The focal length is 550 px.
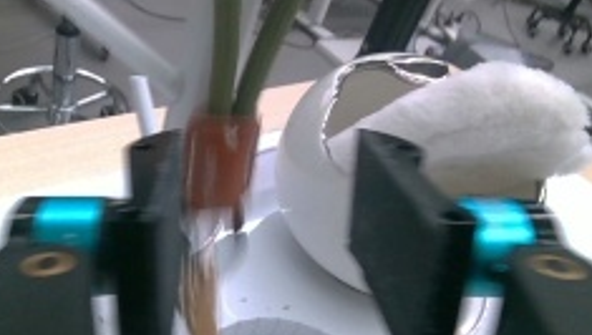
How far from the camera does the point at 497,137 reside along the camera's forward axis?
22.8 centimetres

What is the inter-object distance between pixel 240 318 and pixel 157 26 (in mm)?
1844

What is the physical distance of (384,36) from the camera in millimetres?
1409

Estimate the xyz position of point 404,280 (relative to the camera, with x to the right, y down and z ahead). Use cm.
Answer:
(1.8, 1.9, 9.5)

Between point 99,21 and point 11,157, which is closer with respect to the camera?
point 99,21

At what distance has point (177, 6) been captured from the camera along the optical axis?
213.8 centimetres

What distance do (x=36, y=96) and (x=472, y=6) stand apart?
109.35 inches

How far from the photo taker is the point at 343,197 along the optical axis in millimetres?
245

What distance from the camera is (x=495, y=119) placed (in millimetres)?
223

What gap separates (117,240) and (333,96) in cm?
20.0

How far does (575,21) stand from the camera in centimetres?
359.7

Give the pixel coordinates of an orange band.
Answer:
[217,159]

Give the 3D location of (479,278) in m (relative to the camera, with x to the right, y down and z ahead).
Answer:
(0.028, 0.017, 0.088)

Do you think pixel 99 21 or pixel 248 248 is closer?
pixel 99 21

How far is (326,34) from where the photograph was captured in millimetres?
2400

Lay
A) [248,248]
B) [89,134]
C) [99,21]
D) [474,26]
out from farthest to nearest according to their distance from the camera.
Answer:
1. [474,26]
2. [89,134]
3. [248,248]
4. [99,21]

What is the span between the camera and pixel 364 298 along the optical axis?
296 mm

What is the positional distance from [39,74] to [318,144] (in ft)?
4.31
